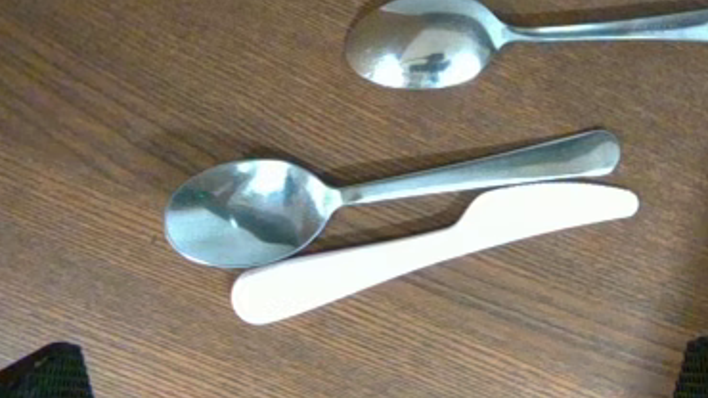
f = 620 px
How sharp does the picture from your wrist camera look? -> Slightly soft and grainy
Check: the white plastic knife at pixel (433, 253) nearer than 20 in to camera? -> Yes
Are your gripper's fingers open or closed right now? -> Open, spread wide apart
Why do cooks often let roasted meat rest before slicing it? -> Resting helps the meat hold on to more of its juices when it's cut.
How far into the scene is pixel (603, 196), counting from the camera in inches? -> 10.3
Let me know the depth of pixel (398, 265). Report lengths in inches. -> 10.1
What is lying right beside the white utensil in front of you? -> A metal spoon
